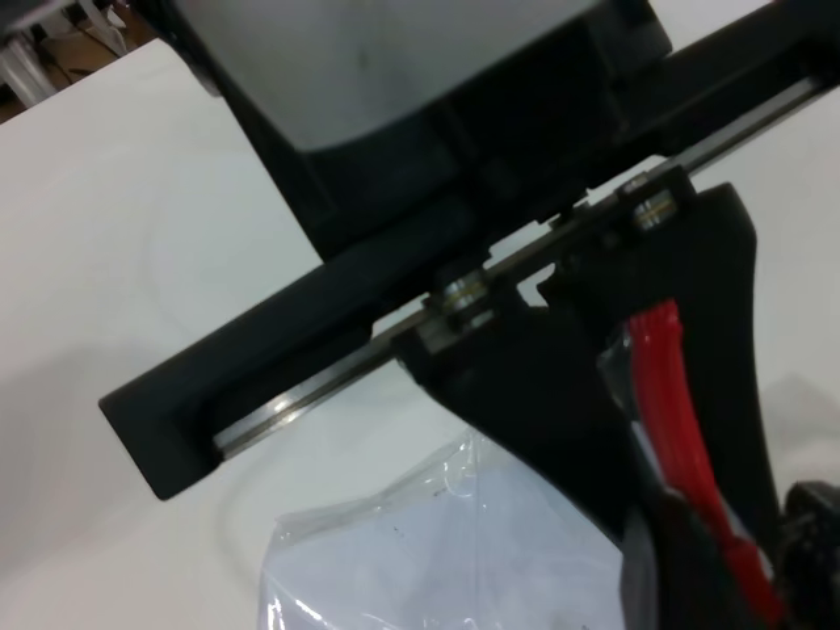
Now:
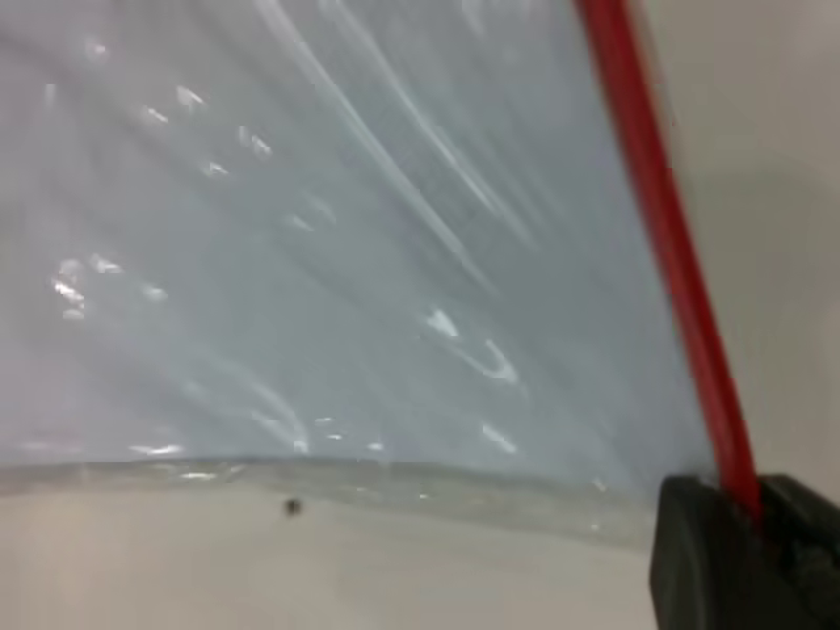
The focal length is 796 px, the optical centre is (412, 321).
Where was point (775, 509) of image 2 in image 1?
on the gripper
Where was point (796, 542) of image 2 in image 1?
on the gripper
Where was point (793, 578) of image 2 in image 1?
on the gripper
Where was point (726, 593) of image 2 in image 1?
on the gripper
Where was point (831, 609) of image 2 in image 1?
on the gripper
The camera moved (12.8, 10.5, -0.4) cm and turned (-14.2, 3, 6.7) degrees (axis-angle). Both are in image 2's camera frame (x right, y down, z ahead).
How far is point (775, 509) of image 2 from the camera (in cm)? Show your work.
Match in image 1: it moves with the camera, so can't triangulate
Estimated depth: about 11.3 cm
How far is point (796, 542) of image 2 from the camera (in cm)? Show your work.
Match in image 1: it moves with the camera, so can't triangulate
Estimated depth: about 10.4 cm
